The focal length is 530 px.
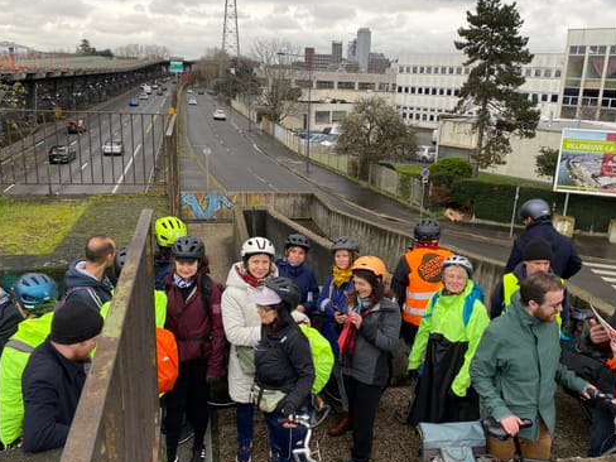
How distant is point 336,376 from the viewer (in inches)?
182

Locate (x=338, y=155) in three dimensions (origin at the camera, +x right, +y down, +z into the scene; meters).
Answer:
(2.66, -6.40, 44.91)

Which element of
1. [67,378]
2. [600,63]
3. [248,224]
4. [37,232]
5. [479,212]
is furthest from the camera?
[600,63]

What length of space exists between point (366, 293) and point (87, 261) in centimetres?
215

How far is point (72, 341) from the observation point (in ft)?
8.28

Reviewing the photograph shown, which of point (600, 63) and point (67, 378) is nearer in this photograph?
point (67, 378)

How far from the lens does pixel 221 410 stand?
4.89m

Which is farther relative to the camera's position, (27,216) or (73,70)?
(73,70)

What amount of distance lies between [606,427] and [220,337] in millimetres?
2842

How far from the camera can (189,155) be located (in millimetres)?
46825

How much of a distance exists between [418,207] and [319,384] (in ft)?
98.8

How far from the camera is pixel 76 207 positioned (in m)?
8.49

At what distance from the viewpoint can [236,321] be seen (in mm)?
3956

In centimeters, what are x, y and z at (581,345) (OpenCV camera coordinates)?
(239, 100, 448)

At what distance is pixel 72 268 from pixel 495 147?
32459 millimetres

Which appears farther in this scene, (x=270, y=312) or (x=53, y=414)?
(x=270, y=312)

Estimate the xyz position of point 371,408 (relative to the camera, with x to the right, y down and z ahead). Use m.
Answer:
(0.49, 1.35, 3.98)

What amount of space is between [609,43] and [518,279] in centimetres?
6003

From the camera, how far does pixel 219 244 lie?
48.1 feet

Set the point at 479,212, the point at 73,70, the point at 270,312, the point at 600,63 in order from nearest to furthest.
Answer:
the point at 270,312 → the point at 479,212 → the point at 73,70 → the point at 600,63

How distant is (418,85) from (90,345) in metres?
78.4

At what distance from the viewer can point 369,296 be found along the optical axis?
157 inches

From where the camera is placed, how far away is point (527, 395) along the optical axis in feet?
10.7
